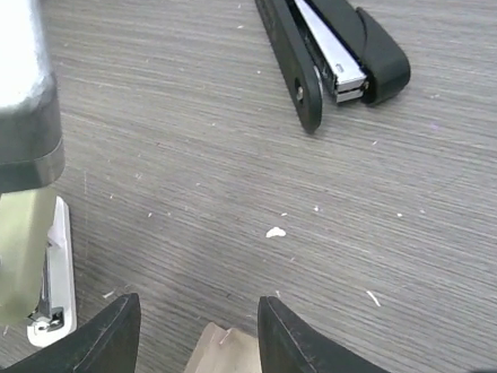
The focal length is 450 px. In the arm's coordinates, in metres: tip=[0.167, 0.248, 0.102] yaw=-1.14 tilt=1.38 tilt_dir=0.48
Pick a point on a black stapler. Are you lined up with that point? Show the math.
Black stapler: at (329, 43)
Where the gripper would land if lowered straight down: (250, 369)
Gap right in the image ≈ 0.067 m
Gap up in the image ≈ 0.191 m
Image right, in the arm's axes = (cos(yaw), sin(yaw)) = (cos(-1.14), sin(-1.14)) = (0.418, -0.909)
Image up, in the arm's axes = (-sin(yaw), cos(yaw)) = (0.909, 0.418)
Move = gap right × image right + gap up × image up = 0.067 × (0.418, -0.909) + 0.191 × (0.909, 0.418) = (0.202, 0.019) m
New position = tip + move = (0.167, 0.248) + (0.202, 0.019) = (0.369, 0.267) m
Length of the move = √(0.202² + 0.019²) = 0.203 m
Lined up (within 0.02 m)? 0.203 ≥ 0.02, so no
